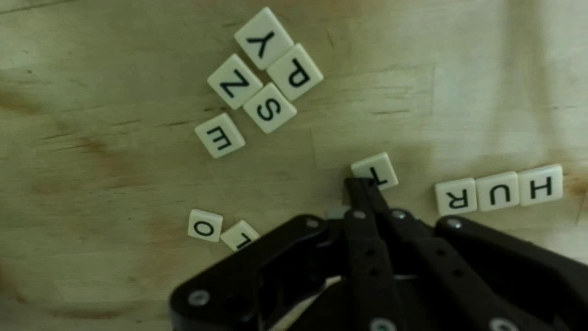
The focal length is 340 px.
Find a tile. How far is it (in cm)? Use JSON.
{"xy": [295, 72], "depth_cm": 14.6}
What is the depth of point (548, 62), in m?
0.14
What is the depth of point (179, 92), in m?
0.16
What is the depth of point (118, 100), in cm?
16.5
